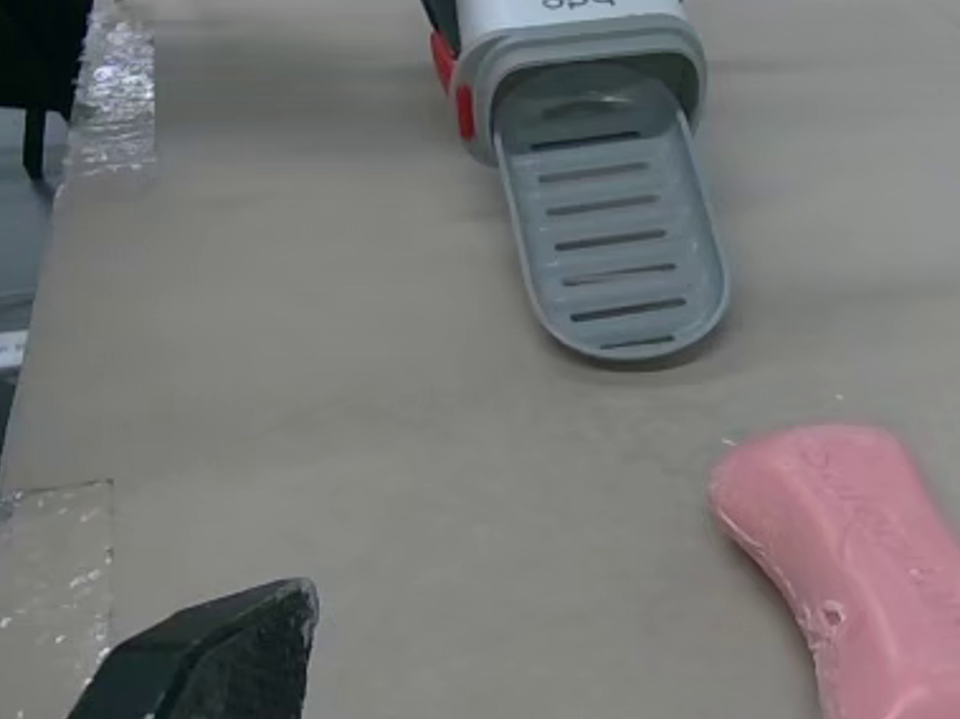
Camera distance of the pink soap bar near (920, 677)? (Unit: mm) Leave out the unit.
173
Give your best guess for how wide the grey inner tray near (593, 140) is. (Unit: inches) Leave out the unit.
2
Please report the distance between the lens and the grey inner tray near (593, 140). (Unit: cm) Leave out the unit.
29
